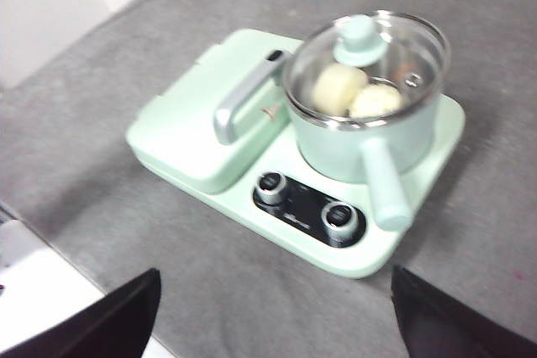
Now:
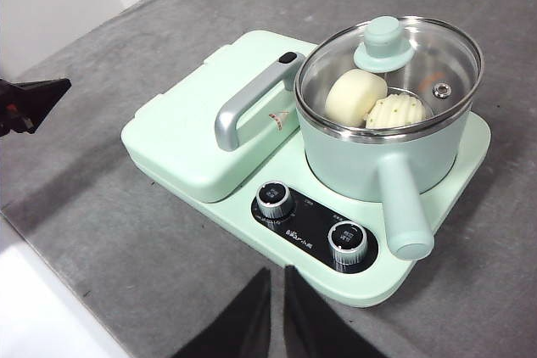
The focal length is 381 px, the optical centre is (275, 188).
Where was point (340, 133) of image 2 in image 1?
[327, 123]
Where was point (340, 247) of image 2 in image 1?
[334, 226]
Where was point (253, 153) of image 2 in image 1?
[250, 146]
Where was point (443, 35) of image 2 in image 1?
[413, 27]
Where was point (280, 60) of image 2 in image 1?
[267, 58]
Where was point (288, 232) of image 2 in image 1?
[286, 215]
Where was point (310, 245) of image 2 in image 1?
[307, 226]
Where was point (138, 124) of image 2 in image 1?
[141, 125]
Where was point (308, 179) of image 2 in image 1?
[301, 167]
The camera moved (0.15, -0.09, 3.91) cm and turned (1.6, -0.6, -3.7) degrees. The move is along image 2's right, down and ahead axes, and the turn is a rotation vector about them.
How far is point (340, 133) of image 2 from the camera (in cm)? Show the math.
Same point in image 1: (327, 123)
Lens distortion: small
Corrected for the turn = (327, 123) rotated by (-1.6, 0.6, 3.7) degrees = (335, 137)
Parallax in x = 335 − 340 = -5 px, too small to triangulate
Depth by eye ≈ 30.9 cm
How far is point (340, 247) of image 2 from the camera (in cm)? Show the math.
Same point in image 1: (334, 226)
Lens distortion: small
Corrected for the turn = (334, 226) rotated by (-1.6, 0.6, 3.7) degrees = (335, 241)
Parallax in y = 241 − 247 = -6 px, too small to triangulate
Depth by eye ≈ 32.0 cm
